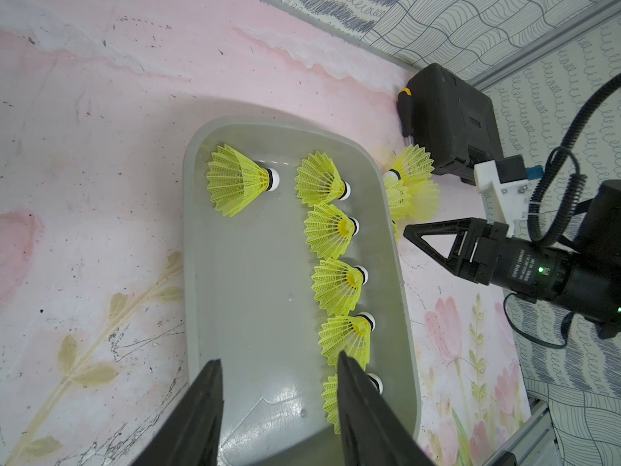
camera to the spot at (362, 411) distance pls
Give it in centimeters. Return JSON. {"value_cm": 7.4}
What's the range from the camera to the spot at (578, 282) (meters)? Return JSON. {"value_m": 0.286}
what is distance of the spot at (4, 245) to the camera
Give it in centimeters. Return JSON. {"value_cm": 17.2}
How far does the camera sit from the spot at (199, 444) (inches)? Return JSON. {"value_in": 2.6}
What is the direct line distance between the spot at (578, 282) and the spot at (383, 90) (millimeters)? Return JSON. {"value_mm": 391}
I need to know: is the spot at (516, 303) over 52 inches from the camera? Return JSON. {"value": false}
